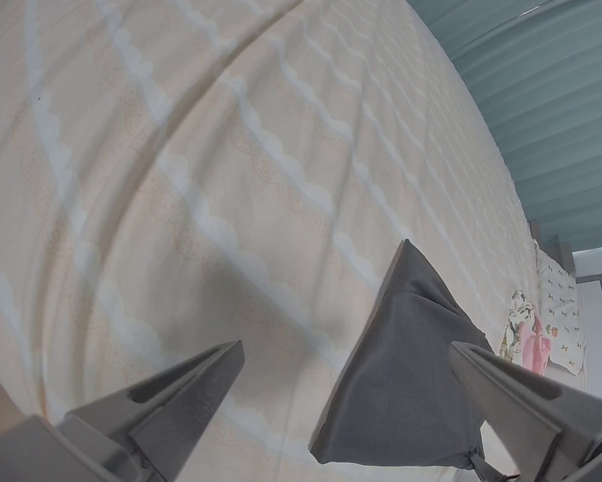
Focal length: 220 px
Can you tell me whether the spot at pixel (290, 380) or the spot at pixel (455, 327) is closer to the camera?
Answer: spot at pixel (290, 380)
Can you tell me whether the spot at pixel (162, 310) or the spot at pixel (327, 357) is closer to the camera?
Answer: spot at pixel (162, 310)
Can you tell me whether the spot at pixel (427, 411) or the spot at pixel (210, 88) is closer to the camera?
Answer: spot at pixel (210, 88)
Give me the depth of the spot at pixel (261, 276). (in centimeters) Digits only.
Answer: 14.8
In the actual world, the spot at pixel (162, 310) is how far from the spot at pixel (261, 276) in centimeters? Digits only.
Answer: 6.3
